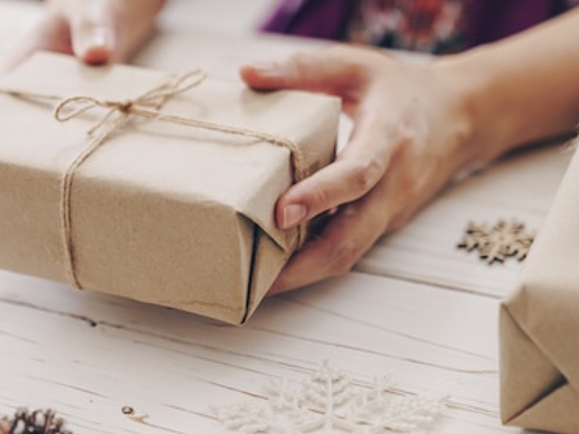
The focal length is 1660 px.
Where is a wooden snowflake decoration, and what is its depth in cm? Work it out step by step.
Pixel: (498, 241)
Edge pixels: (459, 241), (532, 241)
Span in pixels = 532 - 459 = 73 px
Actual span ≈ 4.2 cm
Depth = focal length × actual span / span in pixels = 1660 × 4.2 / 73 = 95.5 cm
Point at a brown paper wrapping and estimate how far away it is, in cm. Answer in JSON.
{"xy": [125, 184], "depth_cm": 84.6}
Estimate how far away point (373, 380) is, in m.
0.849
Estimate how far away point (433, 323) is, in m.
0.887
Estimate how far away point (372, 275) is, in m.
0.929
